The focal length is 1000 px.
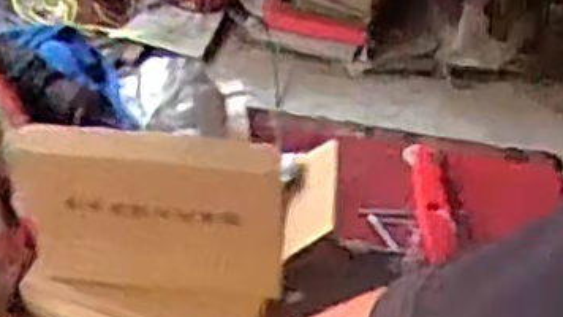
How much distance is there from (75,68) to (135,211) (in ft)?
0.970

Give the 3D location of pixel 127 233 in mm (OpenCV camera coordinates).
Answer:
(-115, 56, 744)

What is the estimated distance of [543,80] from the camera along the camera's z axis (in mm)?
2585

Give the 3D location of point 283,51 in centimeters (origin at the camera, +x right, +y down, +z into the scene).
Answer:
(0.6, -29.3, 274.8)

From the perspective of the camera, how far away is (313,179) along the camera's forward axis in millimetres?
824

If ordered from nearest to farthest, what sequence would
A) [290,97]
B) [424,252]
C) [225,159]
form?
1. [225,159]
2. [424,252]
3. [290,97]

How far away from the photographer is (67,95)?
931mm

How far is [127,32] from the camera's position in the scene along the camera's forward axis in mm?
2826

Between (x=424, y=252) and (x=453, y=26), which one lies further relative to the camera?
(x=453, y=26)

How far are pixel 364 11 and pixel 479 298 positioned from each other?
2469 mm

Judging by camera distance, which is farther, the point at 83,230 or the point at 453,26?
the point at 453,26

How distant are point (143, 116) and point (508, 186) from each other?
0.339 metres

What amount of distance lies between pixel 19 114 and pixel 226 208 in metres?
0.254

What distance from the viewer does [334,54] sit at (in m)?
2.726

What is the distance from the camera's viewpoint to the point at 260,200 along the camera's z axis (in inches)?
27.54

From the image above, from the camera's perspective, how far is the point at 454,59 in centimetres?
257.3

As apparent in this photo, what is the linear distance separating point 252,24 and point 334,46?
0.760ft

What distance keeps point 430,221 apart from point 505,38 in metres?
1.764

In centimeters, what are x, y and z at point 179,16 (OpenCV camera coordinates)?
(-28.9, -40.2, 282.6)

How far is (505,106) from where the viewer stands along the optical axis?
2589 mm

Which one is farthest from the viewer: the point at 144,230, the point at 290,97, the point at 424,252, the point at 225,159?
the point at 290,97

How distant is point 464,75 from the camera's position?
2582 mm

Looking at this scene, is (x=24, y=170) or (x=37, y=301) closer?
(x=24, y=170)
